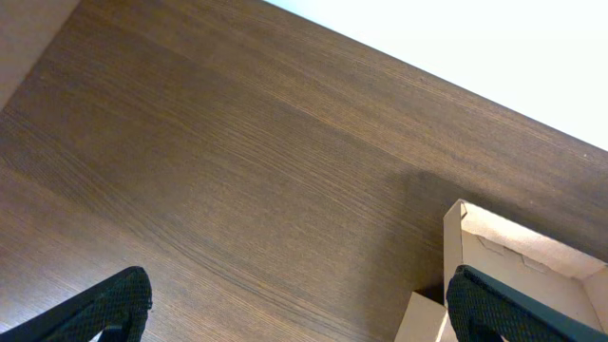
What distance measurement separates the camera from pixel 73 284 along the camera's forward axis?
42.9cm

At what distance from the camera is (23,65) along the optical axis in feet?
1.60

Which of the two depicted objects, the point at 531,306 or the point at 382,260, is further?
the point at 382,260

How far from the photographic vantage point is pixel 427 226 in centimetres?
44.2

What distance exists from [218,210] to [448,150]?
355mm

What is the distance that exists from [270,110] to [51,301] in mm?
410

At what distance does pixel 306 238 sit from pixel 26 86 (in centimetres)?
50.7

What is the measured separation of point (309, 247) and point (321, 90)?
240 millimetres

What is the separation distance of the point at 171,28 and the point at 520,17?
0.49m

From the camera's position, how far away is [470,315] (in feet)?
0.28

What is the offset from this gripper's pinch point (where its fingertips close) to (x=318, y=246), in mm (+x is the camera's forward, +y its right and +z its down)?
(342, 20, 72)

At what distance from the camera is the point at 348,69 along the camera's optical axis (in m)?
0.49

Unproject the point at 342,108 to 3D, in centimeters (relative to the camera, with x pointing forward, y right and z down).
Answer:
(47.8, 5.8, -9.8)

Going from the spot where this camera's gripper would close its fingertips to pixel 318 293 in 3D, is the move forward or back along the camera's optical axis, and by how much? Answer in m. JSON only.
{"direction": "forward", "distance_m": 0.330}

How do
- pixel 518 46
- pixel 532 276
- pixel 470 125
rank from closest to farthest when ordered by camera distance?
pixel 518 46, pixel 532 276, pixel 470 125

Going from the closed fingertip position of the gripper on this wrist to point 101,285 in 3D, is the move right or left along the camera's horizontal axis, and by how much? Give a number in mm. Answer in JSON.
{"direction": "left", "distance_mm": 51}

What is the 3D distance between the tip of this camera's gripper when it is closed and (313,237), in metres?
0.35

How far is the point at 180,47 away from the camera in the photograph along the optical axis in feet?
1.65

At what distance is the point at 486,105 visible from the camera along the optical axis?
478 millimetres

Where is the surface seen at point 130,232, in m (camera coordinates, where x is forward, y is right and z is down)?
(0.443, -0.252, 0.087)

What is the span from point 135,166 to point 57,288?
197 mm

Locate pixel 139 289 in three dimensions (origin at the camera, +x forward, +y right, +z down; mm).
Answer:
(89, -48, 34)

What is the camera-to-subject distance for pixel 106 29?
20.02 inches

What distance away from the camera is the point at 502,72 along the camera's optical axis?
0.42 m

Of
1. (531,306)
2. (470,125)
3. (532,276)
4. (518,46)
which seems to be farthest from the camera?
(470,125)

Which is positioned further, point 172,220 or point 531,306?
point 172,220

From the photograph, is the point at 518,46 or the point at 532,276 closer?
the point at 518,46
